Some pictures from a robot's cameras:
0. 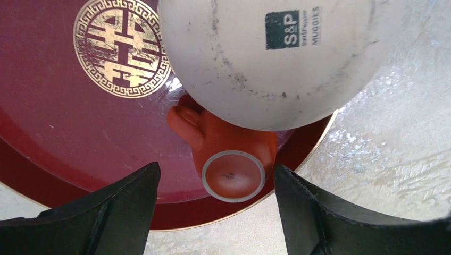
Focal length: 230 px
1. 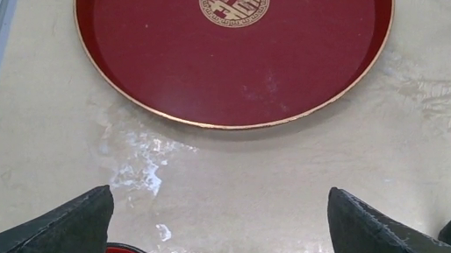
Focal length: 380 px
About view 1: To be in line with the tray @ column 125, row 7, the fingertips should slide 105 mm left.
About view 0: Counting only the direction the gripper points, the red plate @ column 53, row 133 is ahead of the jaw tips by 45 mm.
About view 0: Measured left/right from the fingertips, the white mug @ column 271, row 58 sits 21 mm right.
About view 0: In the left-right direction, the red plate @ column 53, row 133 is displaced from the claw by 141 mm left.
